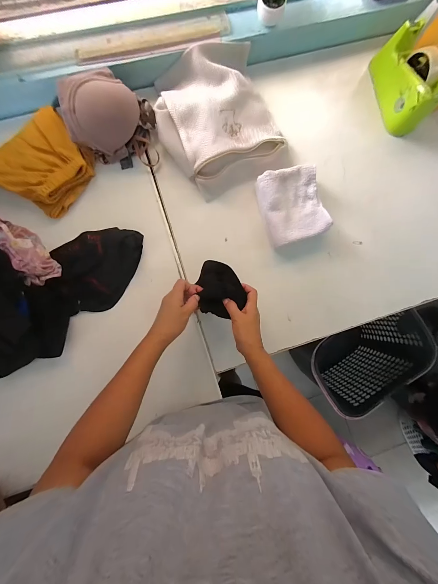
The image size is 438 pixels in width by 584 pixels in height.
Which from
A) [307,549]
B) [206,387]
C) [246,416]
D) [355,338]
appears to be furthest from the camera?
[355,338]

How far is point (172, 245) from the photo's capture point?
0.57m

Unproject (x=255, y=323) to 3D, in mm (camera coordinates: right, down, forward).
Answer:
(65, 56, 435)

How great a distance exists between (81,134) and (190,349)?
50.0 cm

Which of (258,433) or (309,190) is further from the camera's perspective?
(309,190)

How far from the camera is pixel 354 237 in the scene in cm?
60.7

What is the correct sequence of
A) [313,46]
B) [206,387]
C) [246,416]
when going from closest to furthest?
[246,416]
[206,387]
[313,46]

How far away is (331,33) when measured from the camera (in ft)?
1.94

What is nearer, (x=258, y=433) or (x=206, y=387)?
(x=258, y=433)

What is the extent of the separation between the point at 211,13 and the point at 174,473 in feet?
2.74

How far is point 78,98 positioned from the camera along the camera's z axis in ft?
1.52

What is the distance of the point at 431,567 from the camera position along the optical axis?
0.17m

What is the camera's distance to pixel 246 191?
22.34 inches

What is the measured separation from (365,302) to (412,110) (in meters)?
0.45

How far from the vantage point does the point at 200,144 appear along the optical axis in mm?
533

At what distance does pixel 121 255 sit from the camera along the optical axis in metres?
0.52

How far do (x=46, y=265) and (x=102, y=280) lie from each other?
112mm

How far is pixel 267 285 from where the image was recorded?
58.2 cm

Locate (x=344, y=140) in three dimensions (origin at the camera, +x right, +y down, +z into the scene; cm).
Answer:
(33.5, -40.4, 64.9)

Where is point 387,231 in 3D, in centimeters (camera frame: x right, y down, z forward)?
(41.3, -14.7, 59.6)

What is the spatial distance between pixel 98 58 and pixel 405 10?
717mm

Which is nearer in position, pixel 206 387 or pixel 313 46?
pixel 206 387

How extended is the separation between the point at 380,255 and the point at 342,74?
48.6cm
